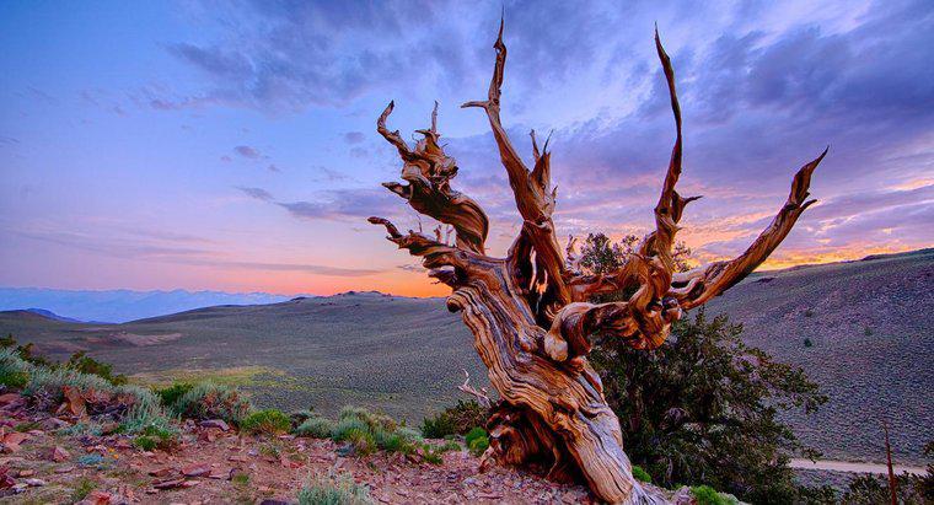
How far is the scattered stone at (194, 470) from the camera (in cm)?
471.1
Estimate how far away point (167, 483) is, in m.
4.324
